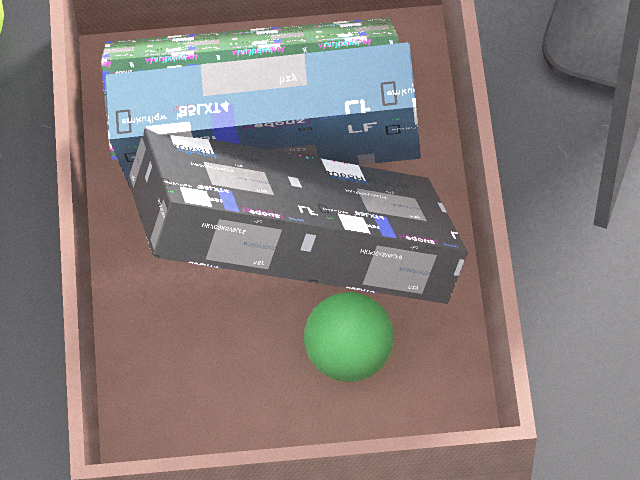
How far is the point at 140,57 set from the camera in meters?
1.52

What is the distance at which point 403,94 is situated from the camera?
1435 mm

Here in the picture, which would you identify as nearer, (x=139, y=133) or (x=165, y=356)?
(x=139, y=133)

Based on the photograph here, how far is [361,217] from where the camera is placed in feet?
4.68

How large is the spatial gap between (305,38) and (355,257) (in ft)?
0.62

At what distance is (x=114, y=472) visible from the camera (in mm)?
1367

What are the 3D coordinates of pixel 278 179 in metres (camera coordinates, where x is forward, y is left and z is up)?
(1.435, 0.024, 0.035)

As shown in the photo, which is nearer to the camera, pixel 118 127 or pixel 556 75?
pixel 118 127

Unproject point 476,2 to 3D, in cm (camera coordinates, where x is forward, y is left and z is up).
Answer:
(165.7, -10.5, 16.0)

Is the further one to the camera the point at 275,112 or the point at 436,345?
the point at 436,345

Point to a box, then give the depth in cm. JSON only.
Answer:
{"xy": [295, 217], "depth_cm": 139.9}

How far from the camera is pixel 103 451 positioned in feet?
4.92

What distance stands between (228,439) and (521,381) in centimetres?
20.9

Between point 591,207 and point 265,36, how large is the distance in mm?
236

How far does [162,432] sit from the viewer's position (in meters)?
1.51

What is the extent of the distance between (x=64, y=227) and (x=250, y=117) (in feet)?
0.42

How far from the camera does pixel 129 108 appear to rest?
1445 mm

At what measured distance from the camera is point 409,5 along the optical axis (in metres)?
1.65
